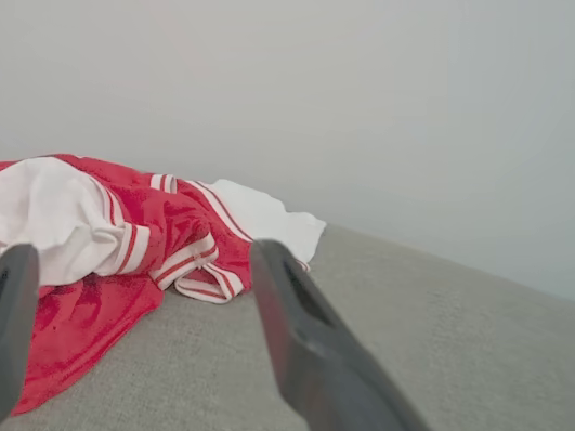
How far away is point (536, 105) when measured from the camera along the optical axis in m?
0.656

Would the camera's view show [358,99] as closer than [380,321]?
No

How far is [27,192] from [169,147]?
396 millimetres

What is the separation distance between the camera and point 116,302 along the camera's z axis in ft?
0.997

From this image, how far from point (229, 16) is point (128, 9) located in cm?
12.3

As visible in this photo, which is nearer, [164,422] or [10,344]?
[10,344]

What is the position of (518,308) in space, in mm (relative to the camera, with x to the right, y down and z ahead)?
(161, 66, 437)

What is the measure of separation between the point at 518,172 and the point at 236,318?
0.472 meters

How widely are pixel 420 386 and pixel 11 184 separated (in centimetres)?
26.6

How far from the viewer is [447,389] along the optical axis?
33.9 cm

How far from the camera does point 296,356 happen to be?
3.17 inches

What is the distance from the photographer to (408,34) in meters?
0.621

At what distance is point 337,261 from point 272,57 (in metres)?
0.301

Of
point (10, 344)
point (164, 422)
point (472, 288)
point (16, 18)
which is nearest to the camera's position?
point (10, 344)

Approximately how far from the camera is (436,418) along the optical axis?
0.317 m

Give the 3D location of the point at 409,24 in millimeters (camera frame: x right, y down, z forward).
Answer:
(131, -210, 617)

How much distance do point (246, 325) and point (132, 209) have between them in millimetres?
100

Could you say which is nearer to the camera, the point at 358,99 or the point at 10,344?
the point at 10,344

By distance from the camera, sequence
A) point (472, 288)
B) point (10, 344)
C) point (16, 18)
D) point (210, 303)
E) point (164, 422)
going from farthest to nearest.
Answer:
point (16, 18) → point (472, 288) → point (210, 303) → point (164, 422) → point (10, 344)

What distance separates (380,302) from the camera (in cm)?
39.8

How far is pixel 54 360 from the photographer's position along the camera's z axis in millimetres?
263

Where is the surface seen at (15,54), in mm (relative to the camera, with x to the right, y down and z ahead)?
(-350, -211, 624)

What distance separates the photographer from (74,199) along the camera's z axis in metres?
0.294
